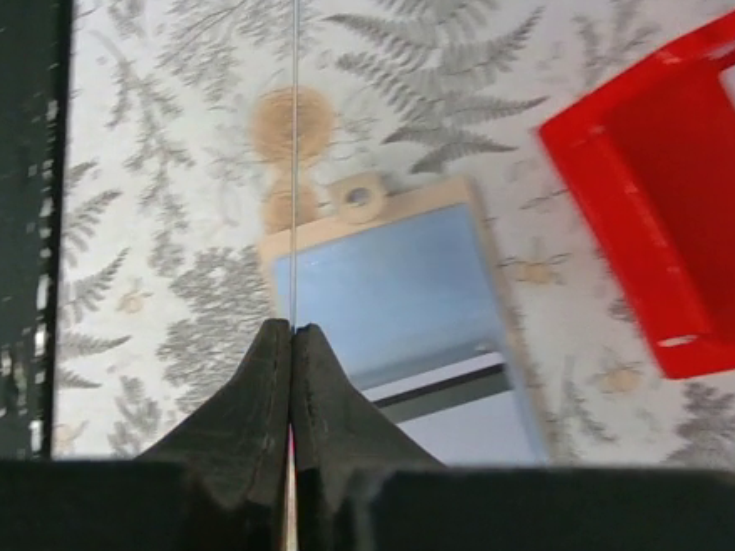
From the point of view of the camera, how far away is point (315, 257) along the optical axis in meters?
0.341

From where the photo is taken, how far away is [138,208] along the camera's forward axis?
13.76 inches

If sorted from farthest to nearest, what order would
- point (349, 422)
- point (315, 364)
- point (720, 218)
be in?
point (720, 218) → point (315, 364) → point (349, 422)

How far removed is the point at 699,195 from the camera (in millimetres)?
340

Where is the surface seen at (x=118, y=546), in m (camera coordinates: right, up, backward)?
(-0.011, -0.012, -0.031)

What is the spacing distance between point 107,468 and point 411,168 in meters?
0.321

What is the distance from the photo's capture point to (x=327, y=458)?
7.9 cm

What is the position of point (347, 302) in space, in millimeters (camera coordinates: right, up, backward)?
(-10, -12, -340)

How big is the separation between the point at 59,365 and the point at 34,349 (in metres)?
0.015

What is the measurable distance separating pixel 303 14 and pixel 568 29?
0.126 m

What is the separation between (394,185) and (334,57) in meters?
0.069

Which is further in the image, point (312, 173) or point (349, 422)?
point (312, 173)

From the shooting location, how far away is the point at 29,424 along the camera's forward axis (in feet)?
1.142

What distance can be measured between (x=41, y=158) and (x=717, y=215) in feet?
1.061

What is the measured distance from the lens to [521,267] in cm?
34.4

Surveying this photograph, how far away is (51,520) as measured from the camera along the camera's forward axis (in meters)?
0.031

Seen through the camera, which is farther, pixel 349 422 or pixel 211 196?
pixel 211 196

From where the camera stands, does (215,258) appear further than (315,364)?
Yes

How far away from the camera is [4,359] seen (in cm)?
34.9

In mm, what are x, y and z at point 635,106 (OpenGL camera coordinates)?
(103, 66, -289)

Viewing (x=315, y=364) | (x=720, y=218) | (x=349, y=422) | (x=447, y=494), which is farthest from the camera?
(x=720, y=218)

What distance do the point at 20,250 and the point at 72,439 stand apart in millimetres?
98

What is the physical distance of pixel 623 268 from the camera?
310 millimetres
